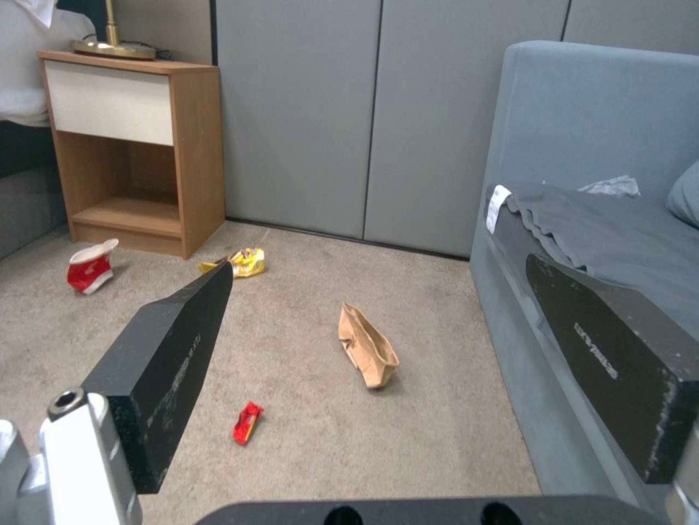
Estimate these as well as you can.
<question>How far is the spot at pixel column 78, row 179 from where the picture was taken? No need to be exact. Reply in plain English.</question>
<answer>Its depth is about 1.11 meters.</answer>
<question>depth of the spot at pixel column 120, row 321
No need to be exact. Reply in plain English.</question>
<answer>Depth: 0.85 meters.</answer>
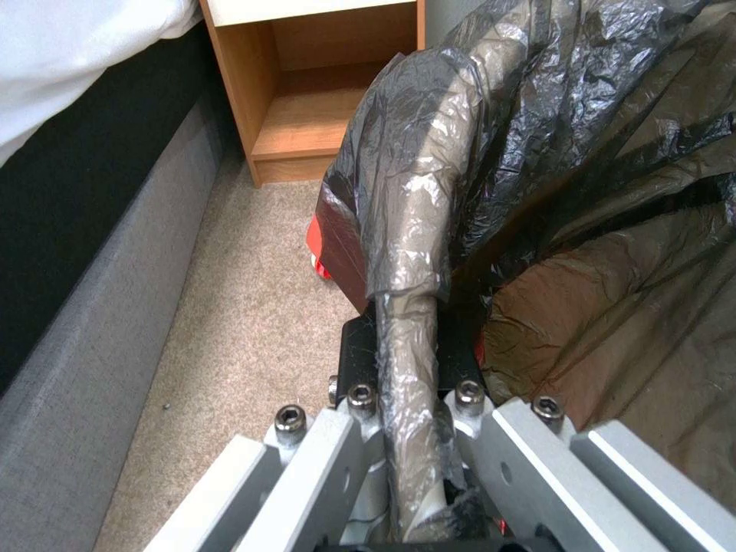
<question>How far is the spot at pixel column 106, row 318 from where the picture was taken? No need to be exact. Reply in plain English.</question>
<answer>Its depth is about 0.50 meters.</answer>
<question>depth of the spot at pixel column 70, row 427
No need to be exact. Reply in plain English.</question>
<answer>Depth: 0.44 meters.</answer>
